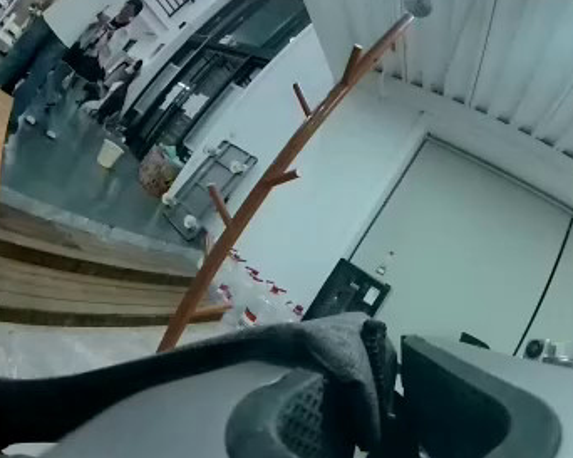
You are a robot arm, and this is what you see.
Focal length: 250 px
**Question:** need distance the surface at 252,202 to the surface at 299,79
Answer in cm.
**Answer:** 306 cm

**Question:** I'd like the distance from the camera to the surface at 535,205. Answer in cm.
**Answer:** 158 cm

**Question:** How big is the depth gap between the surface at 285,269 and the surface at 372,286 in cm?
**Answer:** 94 cm

